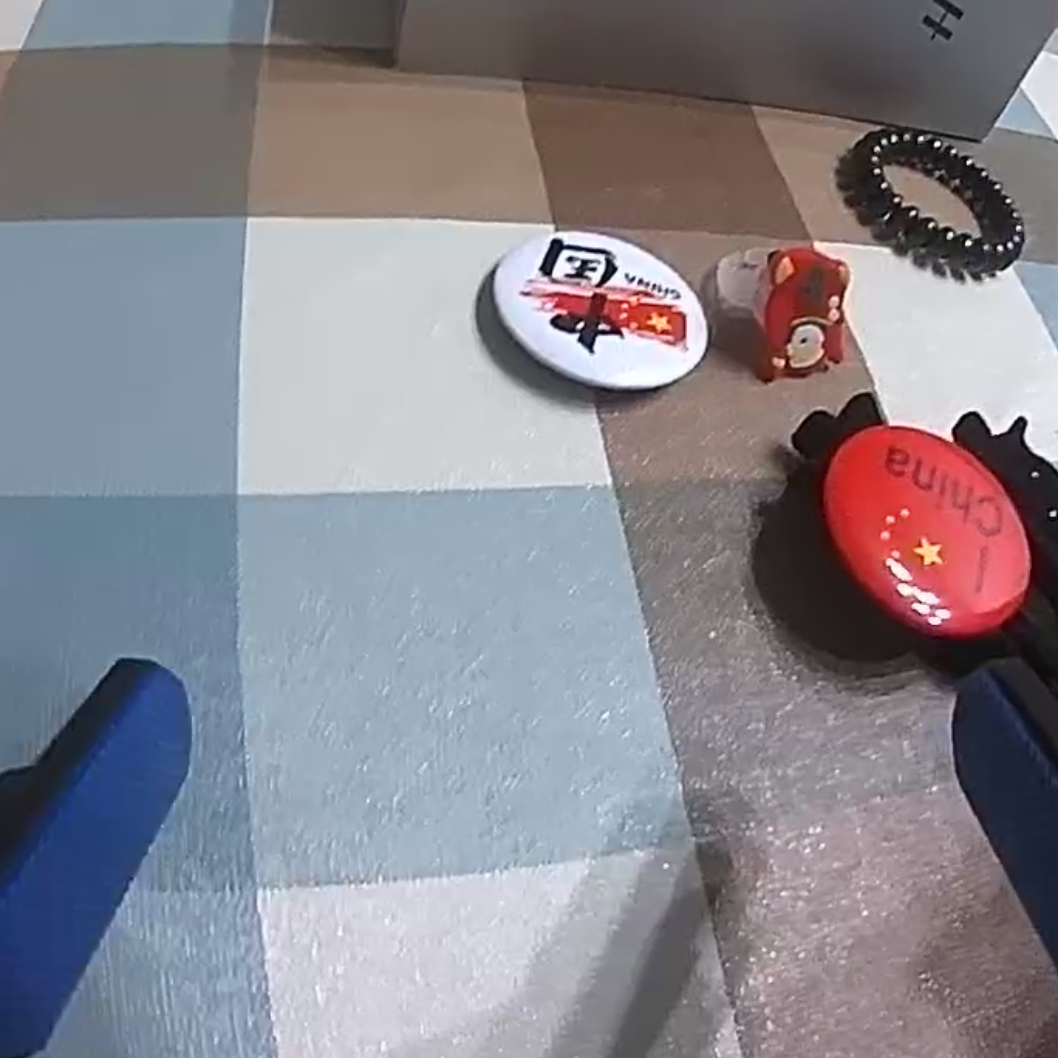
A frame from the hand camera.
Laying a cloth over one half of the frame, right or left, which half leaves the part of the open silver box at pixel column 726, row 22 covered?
right

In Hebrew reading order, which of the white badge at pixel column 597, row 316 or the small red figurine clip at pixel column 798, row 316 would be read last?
the white badge

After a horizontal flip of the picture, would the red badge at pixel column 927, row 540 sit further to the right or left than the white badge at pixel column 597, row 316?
left

